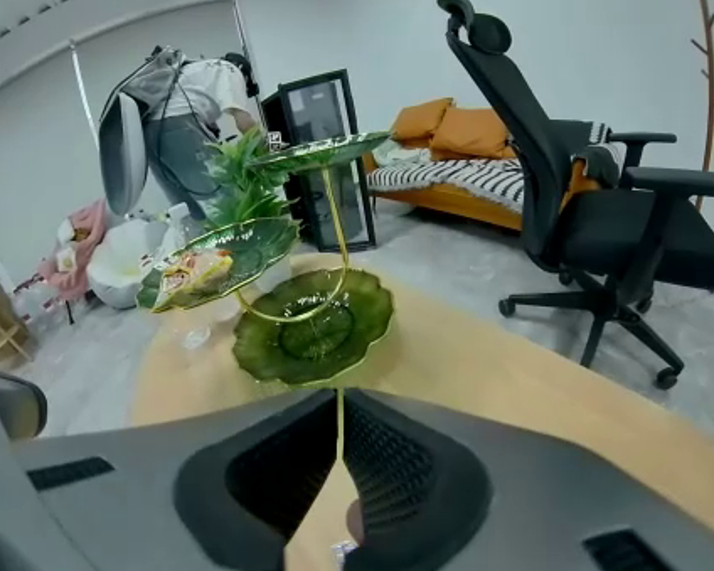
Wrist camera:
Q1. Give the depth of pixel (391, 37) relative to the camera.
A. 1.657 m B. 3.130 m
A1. A

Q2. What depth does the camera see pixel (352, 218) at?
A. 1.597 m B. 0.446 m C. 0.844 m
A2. A

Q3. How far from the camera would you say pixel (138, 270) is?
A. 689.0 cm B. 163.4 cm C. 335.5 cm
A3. B

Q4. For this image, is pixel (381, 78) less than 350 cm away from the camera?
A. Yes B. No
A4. A

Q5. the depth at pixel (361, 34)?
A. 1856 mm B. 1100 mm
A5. A

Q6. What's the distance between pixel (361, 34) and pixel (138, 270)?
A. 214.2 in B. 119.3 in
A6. B

